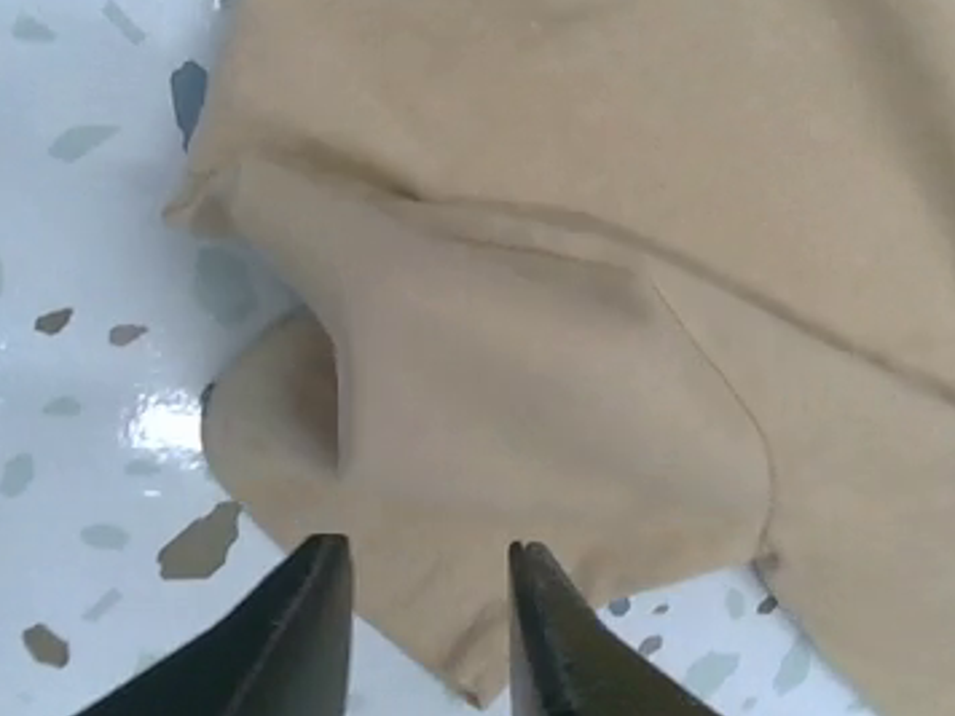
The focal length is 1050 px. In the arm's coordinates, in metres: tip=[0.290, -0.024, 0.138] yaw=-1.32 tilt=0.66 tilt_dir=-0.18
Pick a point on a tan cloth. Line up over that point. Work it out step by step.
Tan cloth: pixel (773, 143)
Where the gripper would land: (294, 367)
Error right in the image ≈ 0.140 m
Error up in the image ≈ 0.054 m
Image right, in the arm's axes = (cos(yaw), sin(yaw)) = (cos(-1.32), sin(-1.32)) = (0.248, -0.969)
Image up, in the arm's axes = (-sin(yaw), cos(yaw)) = (0.969, 0.248)
Move = error right * image right + error up * image up = 0.140 * (0.248, -0.969) + 0.054 * (0.969, 0.248) = (0.087, -0.122) m
New position = tip + move = (0.290, -0.024) + (0.087, -0.122) = (0.377, -0.146) m
Length of the move = sqrt(0.087^2 + (-0.122)^2) = 0.150 m
Already lined up (within 0.02 m)? 0.150 >= 0.02, so no
